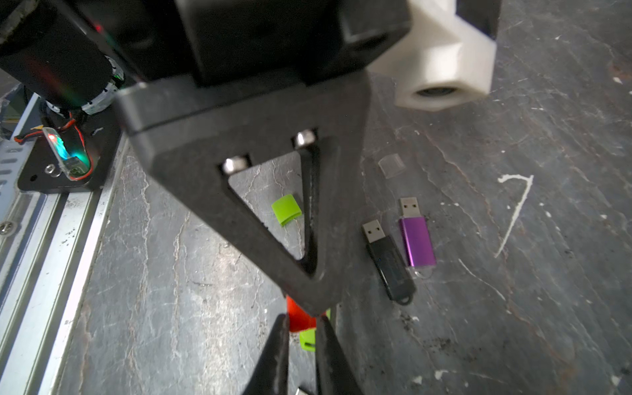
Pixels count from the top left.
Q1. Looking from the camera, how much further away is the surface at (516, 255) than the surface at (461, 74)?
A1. 0.072 meters.

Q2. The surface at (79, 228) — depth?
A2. 0.172 meters.

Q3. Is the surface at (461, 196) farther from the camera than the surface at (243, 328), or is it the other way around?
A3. The surface at (461, 196).

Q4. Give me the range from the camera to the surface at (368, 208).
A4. 0.172 meters.

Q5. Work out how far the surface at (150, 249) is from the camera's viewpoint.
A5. 0.165 meters.

